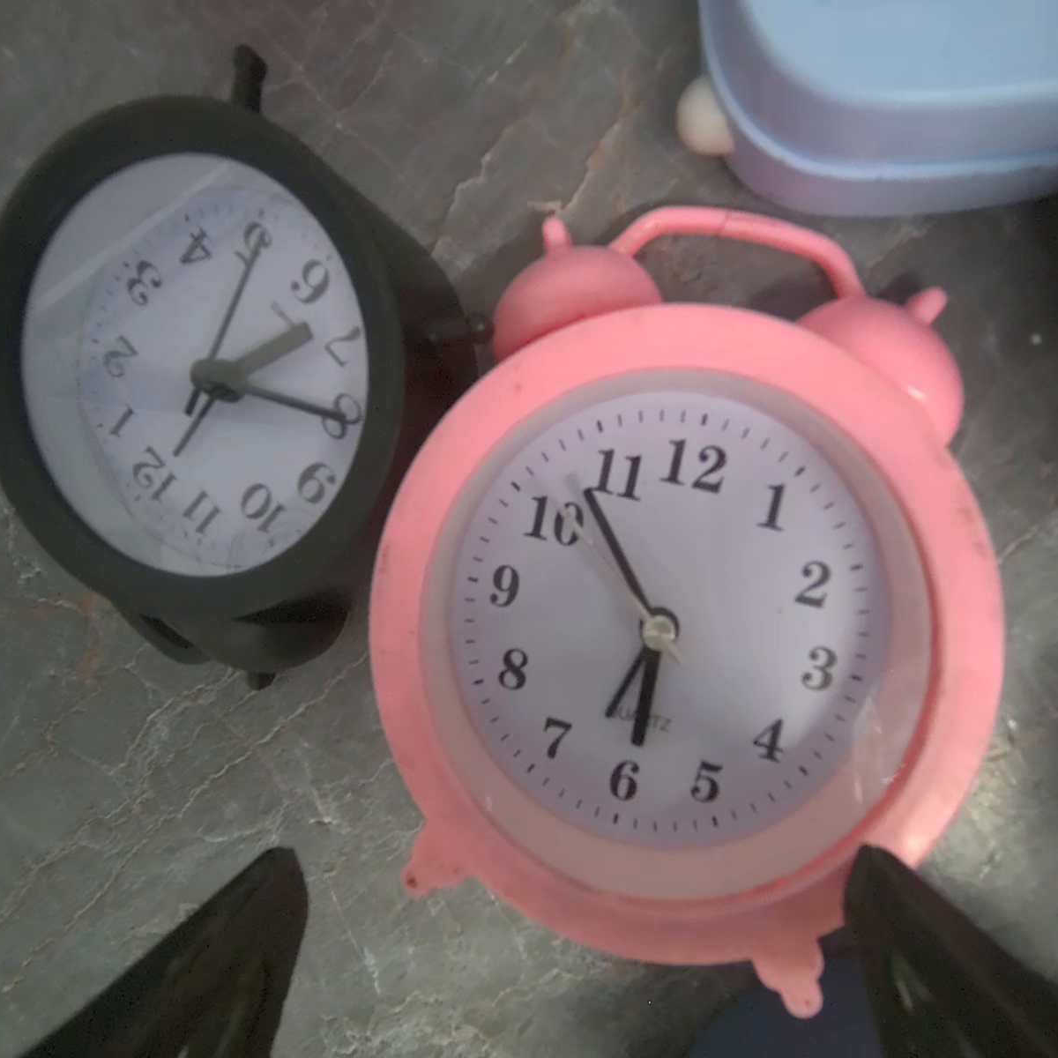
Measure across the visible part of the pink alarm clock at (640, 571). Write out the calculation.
Actual span: about 10.3 cm
Edges: (397, 495), (1000, 684)
Apparent span = sqrt((1000 - 397)^2 + (684 - 495)^2) = 632 px
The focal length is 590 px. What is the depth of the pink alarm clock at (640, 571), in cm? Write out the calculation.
Distance from the camera = focal length * actual span / apparent span = 590 * 10.3 / 632 = 9.6 cm
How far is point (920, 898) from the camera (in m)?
0.079
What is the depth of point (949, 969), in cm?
6.9
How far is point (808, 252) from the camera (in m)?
0.125
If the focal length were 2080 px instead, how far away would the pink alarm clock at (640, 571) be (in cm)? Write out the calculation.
Distance from the camera = focal length * actual span / apparent span = 2080 * 10.3 / 632 = 33.9 cm
